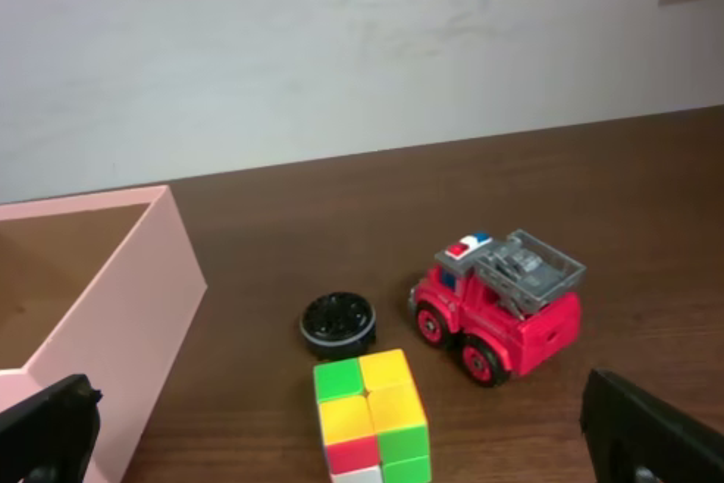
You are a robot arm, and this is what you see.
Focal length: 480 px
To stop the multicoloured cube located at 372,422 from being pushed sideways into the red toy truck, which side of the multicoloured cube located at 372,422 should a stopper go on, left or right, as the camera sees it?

right

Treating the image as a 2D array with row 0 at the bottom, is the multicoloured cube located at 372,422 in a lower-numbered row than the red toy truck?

yes

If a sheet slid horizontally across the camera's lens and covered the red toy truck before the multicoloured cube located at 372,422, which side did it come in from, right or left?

right

